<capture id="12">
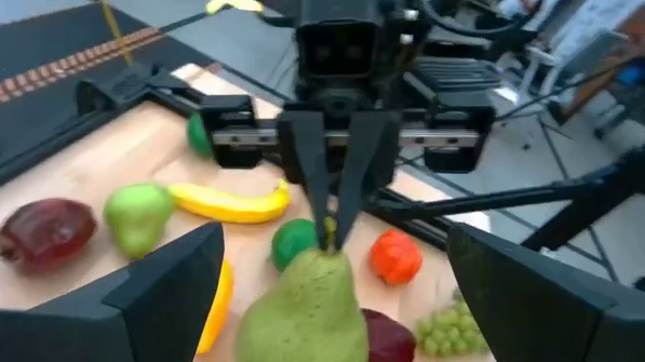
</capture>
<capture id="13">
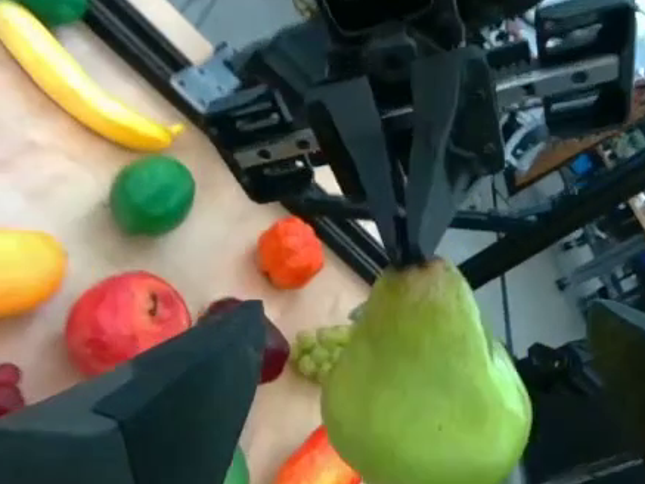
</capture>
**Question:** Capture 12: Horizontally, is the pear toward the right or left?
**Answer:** left

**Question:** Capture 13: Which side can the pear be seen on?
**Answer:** right

